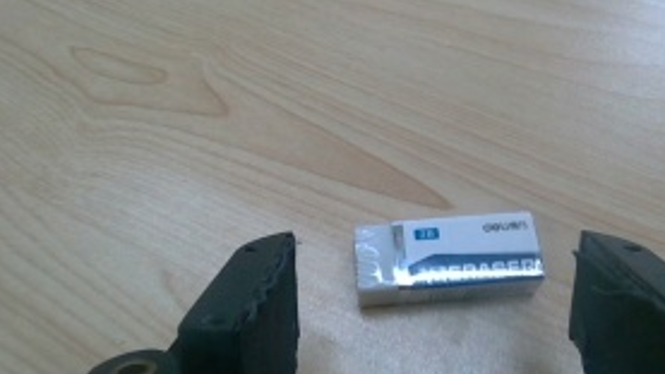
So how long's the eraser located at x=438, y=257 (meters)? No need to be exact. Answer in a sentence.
At full length, the eraser located at x=438, y=257 measures close to 0.04 metres.
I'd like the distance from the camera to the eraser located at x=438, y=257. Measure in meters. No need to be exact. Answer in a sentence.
Judging by eye, the eraser located at x=438, y=257 is 0.12 metres from the camera.
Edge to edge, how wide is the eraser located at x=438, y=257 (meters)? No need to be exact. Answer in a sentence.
The physical width of the eraser located at x=438, y=257 comes out to 0.02 metres.
